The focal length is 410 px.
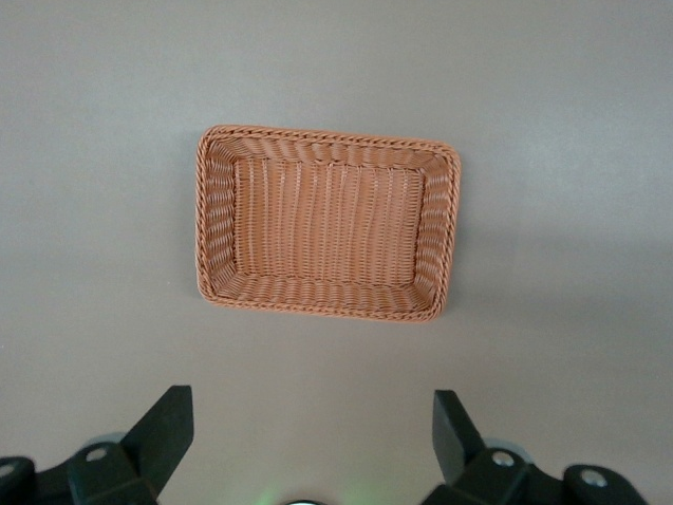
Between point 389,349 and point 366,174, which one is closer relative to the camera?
point 366,174

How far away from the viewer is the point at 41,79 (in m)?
0.581

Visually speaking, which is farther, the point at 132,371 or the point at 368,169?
the point at 132,371

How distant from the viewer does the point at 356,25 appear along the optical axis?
558mm

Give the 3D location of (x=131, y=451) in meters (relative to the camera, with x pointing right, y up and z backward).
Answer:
(-0.058, -0.056, -0.114)

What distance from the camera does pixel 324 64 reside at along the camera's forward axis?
56.8 centimetres

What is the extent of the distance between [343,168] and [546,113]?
0.296 metres

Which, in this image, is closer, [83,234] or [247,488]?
[83,234]

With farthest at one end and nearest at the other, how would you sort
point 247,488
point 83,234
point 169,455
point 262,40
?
point 247,488
point 83,234
point 262,40
point 169,455

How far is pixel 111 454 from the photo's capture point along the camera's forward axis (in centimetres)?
10.7

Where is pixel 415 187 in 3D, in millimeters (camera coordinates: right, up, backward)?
(114, 93, -590)

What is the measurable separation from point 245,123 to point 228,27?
0.127 metres

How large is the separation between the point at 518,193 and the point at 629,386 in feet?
1.198

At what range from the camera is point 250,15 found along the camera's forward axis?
0.559 m

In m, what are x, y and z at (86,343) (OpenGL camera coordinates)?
(-0.402, -0.147, -0.653)

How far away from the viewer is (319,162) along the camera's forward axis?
582 mm

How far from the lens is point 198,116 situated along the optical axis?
1.920 ft

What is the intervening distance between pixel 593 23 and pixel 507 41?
0.115 m

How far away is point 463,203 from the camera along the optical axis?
59.8 centimetres

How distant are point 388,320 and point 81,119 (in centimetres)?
52.5

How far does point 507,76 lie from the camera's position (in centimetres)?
56.5

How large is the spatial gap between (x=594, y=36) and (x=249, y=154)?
1.635ft

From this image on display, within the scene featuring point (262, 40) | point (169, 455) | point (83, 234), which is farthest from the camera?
point (83, 234)
